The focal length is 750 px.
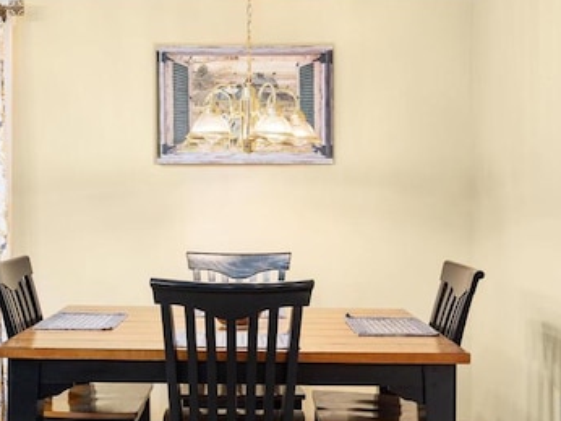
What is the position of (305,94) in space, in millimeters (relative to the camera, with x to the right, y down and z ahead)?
(138, -650, 4206)

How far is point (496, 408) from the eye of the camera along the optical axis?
155 inches

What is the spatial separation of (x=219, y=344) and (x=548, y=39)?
6.20ft

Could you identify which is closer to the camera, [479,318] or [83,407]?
[83,407]

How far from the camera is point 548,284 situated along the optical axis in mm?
3270

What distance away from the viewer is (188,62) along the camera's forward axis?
416cm

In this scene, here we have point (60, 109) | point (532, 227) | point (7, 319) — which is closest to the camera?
point (7, 319)

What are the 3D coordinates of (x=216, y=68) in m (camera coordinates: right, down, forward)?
(-0.36, -0.79, 4.17)

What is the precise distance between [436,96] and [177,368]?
96.3 inches

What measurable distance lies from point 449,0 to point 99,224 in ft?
7.66

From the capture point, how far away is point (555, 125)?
319 cm

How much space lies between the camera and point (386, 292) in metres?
4.26

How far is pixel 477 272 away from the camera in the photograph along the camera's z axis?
2811 millimetres

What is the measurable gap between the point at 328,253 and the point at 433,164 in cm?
77

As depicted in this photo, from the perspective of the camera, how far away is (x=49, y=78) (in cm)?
412

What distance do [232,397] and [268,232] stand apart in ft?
6.01

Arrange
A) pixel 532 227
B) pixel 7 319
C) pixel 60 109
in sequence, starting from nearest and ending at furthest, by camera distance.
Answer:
pixel 7 319 → pixel 532 227 → pixel 60 109

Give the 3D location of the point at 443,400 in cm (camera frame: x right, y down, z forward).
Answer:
(55, 65, 261)

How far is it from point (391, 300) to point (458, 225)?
559mm

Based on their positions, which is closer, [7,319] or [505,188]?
[7,319]

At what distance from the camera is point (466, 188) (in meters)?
4.27

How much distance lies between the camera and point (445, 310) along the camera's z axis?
3190mm

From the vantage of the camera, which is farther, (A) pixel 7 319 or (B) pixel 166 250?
(B) pixel 166 250
